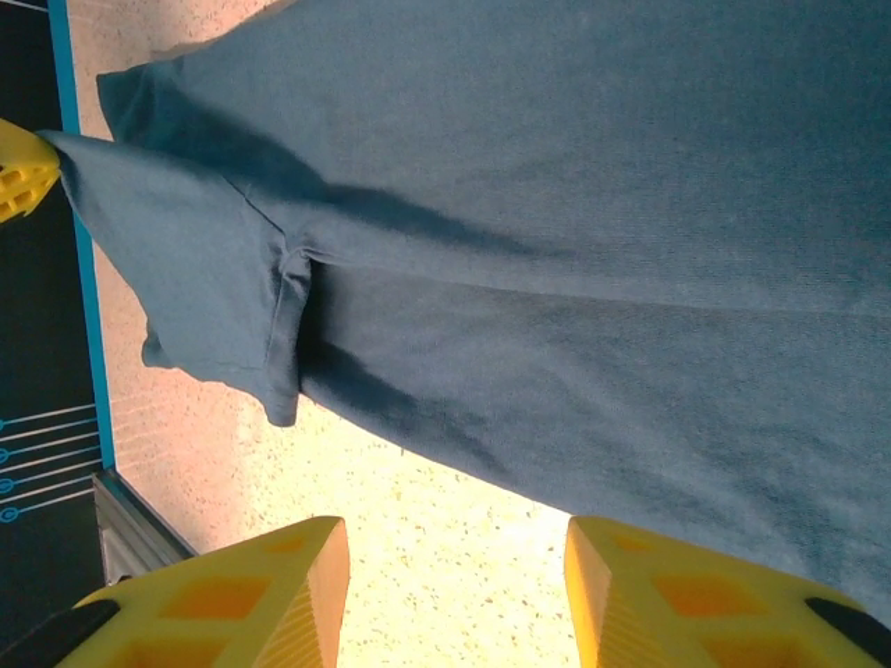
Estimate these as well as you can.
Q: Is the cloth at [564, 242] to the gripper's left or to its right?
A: right
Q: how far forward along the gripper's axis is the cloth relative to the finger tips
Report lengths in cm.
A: approx. 11.7 centimeters
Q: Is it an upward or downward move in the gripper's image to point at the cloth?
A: up
